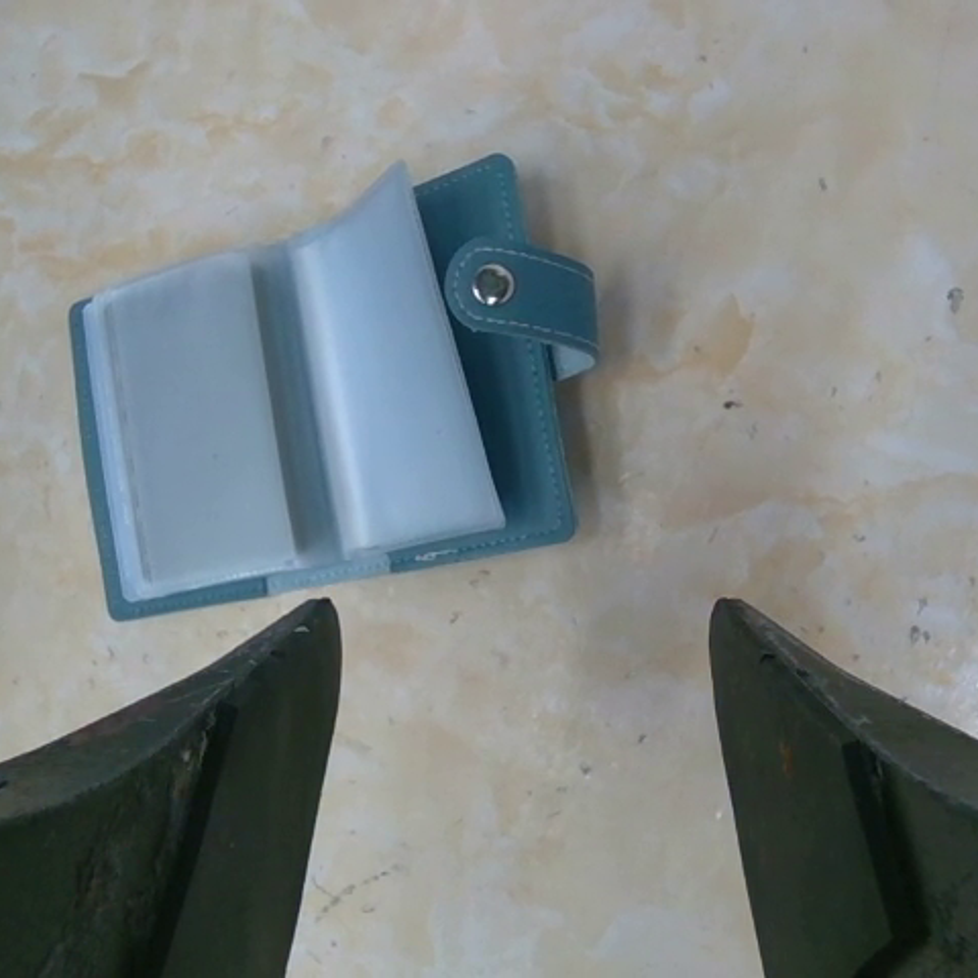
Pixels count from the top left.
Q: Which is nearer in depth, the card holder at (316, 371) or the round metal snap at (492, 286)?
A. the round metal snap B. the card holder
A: A
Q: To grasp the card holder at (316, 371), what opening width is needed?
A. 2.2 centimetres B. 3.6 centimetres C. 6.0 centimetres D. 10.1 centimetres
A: D
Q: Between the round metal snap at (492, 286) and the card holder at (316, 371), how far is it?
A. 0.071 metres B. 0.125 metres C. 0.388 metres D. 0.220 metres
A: A
